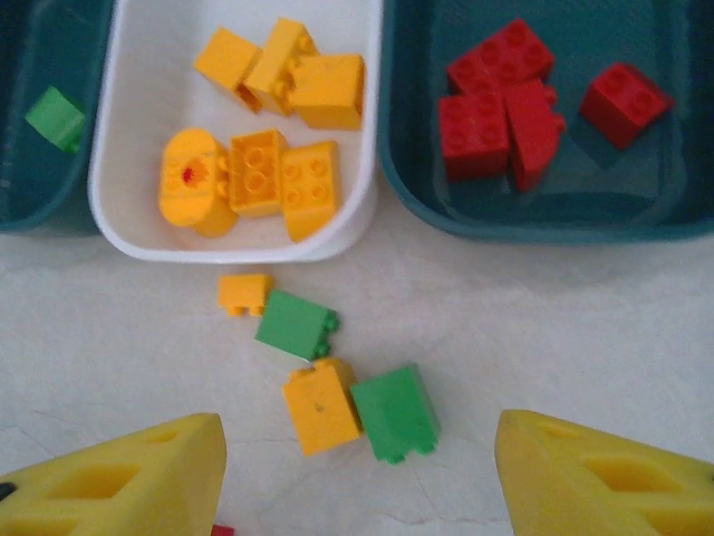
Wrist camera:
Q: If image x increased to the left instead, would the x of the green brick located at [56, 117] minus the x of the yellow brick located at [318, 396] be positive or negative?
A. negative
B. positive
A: B.
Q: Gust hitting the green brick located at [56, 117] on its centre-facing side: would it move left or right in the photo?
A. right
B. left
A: B.
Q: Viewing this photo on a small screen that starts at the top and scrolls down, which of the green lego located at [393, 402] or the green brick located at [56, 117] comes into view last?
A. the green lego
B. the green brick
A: A.
